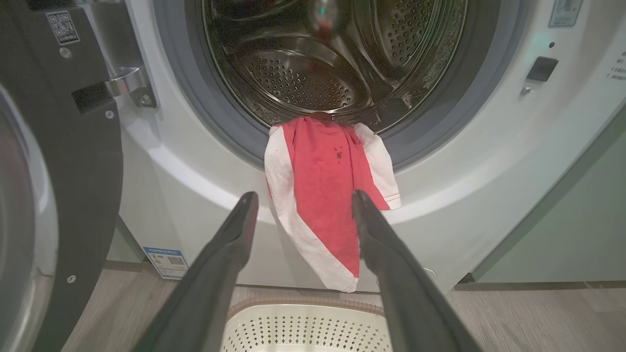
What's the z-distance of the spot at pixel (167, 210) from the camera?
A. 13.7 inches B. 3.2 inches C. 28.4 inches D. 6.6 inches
A
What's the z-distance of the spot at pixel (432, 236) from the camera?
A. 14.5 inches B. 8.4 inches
A
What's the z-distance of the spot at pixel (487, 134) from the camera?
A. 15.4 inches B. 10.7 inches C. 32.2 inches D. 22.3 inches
B
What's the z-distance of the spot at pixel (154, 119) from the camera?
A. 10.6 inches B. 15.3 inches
A
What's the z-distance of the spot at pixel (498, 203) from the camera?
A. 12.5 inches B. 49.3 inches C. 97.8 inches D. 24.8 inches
A
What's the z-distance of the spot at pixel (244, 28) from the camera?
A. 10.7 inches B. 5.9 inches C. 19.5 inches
C
